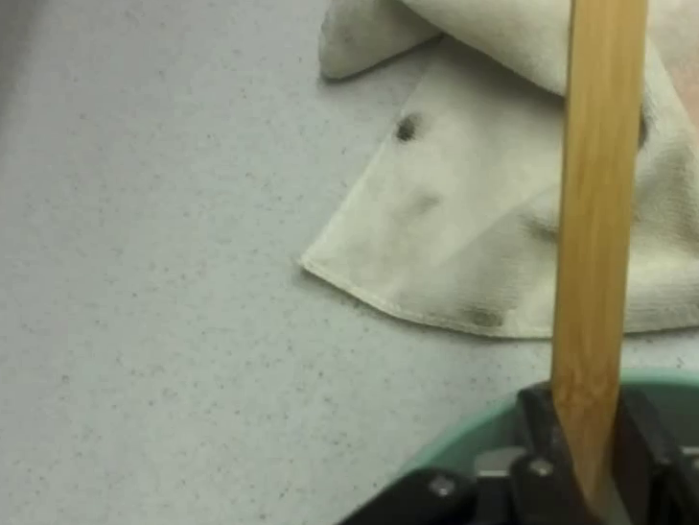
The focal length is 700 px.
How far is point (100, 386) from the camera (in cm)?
33.8
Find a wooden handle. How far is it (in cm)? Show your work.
Position in the image: (593, 334)
Endpoints: (558, 250), (627, 255)
Size in pixels = sqrt((627 - 558)**2 + (255 - 250)**2) = 69 px
True size ~ 1.6 cm
Distance = focal length * true size / size in pixels = 700 * 1.6 / 69 = 16.2 cm
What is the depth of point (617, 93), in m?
0.153
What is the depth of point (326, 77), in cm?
35.0
